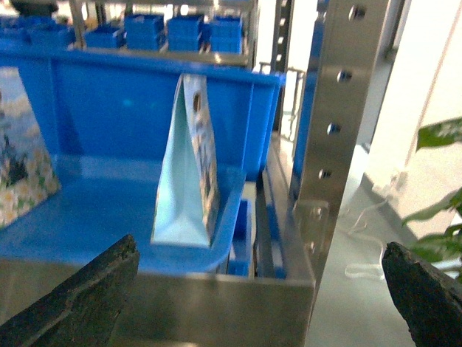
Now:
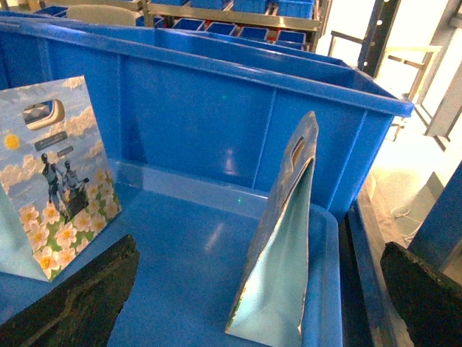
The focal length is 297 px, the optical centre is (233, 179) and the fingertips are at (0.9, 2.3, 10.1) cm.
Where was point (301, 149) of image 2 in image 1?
[198, 101]
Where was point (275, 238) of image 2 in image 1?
[173, 149]
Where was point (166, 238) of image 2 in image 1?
[102, 202]
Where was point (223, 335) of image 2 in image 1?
[151, 246]
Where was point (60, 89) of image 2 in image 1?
out of view
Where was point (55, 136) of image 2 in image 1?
out of view
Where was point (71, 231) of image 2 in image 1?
[12, 194]
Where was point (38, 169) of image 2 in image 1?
out of view
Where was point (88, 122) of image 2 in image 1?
[24, 109]
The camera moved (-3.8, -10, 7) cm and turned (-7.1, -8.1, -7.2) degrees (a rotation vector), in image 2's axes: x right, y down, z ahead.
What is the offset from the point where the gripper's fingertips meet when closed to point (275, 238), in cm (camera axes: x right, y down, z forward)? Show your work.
In image 1: (173, 149)
Lens distortion: small
Corrected for the turn = (173, 149) rotated by (7.1, 8.1, 7.2) degrees = (221, 107)
Parallax in y = 107 - 238 = -131 px
Pixels from centre = 107 - 179 = -72 px
Depth = (focal length * move down - pixels from centre * move ahead) / parallax = (297 * (-10) - (-72) * 7) / (-131) = (-2970 - (-504)) / (-131) = -2466 / (-131) = 18.8 cm
Right of the camera = (x - centre x) * depth / focal length = (275 - 233) * 18.8 / 297 = 2.7 cm
Down from the camera = (y - centre y) * depth / focal length = (238 - 179) * 18.8 / 297 = 3.7 cm
Offset = (right, down, depth) - fingertips = (2.7, 3.7, 18.8) - (0.9, 2.3, 10.1) = (1.8, 1.4, 8.7) cm
Would the fingertips close on that exact spot? no
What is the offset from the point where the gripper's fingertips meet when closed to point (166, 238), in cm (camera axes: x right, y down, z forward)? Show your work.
In image 1: (102, 202)
Lens distortion: small
Corrected for the turn = (102, 202) rotated by (7.1, 8.1, 7.2) degrees = (150, 152)
Parallax in y = 152 - 238 = -86 px
Pixels from centre = 152 - 179 = -27 px
Depth = (focal length * move down - pixels from centre * move ahead) / parallax = (297 * (-10) - (-27) * 7) / (-86) = (-2970 - (-189)) / (-86) = -2781 / (-86) = 32.3 cm
Right of the camera = (x - centre x) * depth / focal length = (166 - 233) * 32.3 / 297 = -7.3 cm
Down from the camera = (y - centre y) * depth / focal length = (238 - 179) * 32.3 / 297 = 6.4 cm
Offset = (right, down, depth) - fingertips = (-7.3, 6.4, 32.3) - (0.9, 2.3, 10.1) = (-8.2, 4.1, 22.2) cm
Would the fingertips close on that exact spot? no
